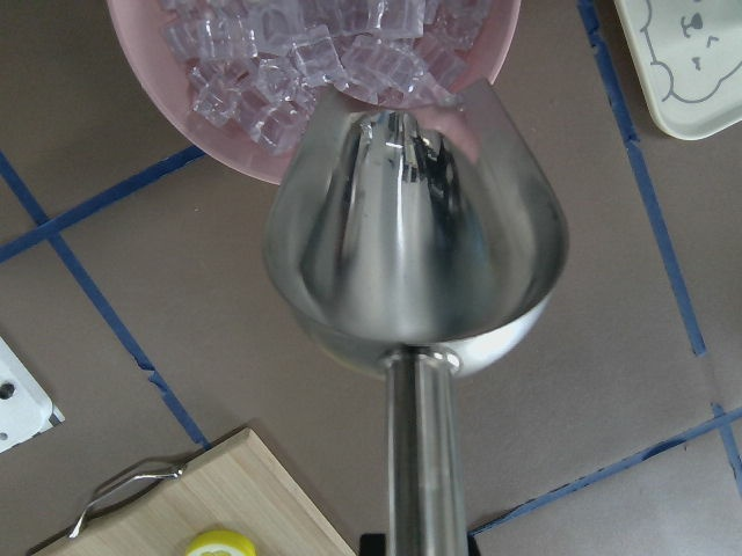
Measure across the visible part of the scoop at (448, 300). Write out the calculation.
Actual span ≈ 7.1 cm
Edges: (328, 353), (566, 250)
Span in pixels = √((566 - 328)² + (353 - 250)²) = 259 px
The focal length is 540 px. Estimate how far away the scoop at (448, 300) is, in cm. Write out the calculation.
Distance from the camera = focal length × actual span / span in pixels = 540 × 7.1 / 259 = 14.8 cm
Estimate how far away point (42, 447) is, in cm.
42.9
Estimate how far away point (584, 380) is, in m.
0.444
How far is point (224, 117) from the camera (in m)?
0.301
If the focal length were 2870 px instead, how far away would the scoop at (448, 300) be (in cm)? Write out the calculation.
Distance from the camera = focal length × actual span / span in pixels = 2870 × 7.1 / 259 = 78.7 cm
